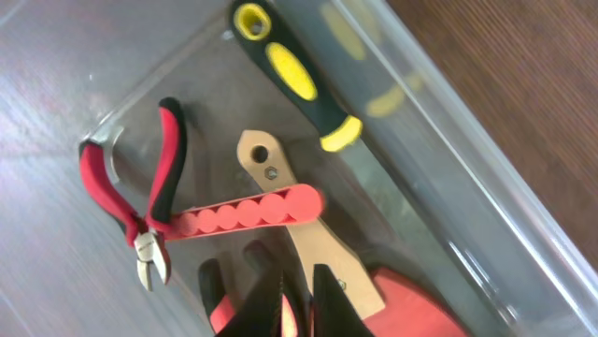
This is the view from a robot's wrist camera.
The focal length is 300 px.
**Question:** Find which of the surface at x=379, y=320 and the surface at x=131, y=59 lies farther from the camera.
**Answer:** The surface at x=131, y=59

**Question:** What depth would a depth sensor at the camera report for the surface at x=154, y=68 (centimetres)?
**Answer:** 20.2 cm

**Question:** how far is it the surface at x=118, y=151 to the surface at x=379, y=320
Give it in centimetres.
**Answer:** 20.1 cm

